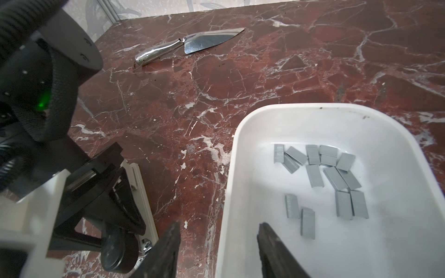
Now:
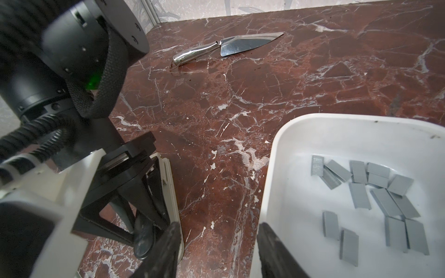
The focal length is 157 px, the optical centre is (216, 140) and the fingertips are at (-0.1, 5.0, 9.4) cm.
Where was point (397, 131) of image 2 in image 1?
[338, 115]
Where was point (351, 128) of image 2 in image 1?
[302, 115]
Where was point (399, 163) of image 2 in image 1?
[344, 143]
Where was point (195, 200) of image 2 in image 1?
[166, 203]
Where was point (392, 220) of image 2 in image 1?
[341, 193]
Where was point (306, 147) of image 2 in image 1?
[267, 137]
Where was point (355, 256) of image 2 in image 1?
[313, 230]
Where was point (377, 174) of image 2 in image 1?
[328, 154]
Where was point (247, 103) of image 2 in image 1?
[213, 100]
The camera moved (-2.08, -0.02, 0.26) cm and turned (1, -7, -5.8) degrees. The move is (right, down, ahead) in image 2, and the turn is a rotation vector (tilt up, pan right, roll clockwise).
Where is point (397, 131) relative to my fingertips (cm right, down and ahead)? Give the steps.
Same point in image 1: (338, 115)
Lens distortion: small
Corrected for the turn = (338, 115) rotated by (-1, 7, 5.8) degrees = (374, 130)
Parallax in x = 374 - 397 = -23 px
Pixels from centre = 374 - 216 = 158 px
Depth = (focal length * move right - pixels from centre * move ahead) / parallax = (157 * (-2.08) - 158 * 0.26) / (-23) = (-326.56 - 41.08) / (-23) = -367.64 / (-23) = 16.0 cm
Right of the camera = (x - centre x) * depth / focal length = (397 - 216) * 16.0 / 157 = 18.4 cm
Down from the camera = (y - centre y) * depth / focal length = (131 - 140) * 16.0 / 157 = -0.9 cm
From the fingertips = (right, down, depth) - fingertips = (18.4, -0.9, 16.0) - (-0.1, 5.0, 9.4) = (18.5, -5.9, 6.6) cm
Between the fingers? no
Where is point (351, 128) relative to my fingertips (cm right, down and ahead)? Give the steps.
Same point in image 1: (302, 115)
Lens distortion: small
Corrected for the turn = (302, 115) rotated by (-1, 7, 5.8) degrees = (331, 126)
Parallax in x = 331 - 351 = -20 px
Pixels from centre = 331 - 216 = 115 px
Depth = (focal length * move right - pixels from centre * move ahead) / parallax = (157 * (-2.08) - 115 * 0.26) / (-20) = (-326.56 - 29.9) / (-20) = -356.46 / (-20) = 17.8 cm
Right of the camera = (x - centre x) * depth / focal length = (351 - 216) * 17.8 / 157 = 15.3 cm
Down from the camera = (y - centre y) * depth / focal length = (128 - 140) * 17.8 / 157 = -1.4 cm
From the fingertips = (right, down, depth) - fingertips = (15.3, -1.4, 17.8) - (-0.1, 5.0, 9.4) = (15.4, -6.4, 8.4) cm
Between the fingers? no
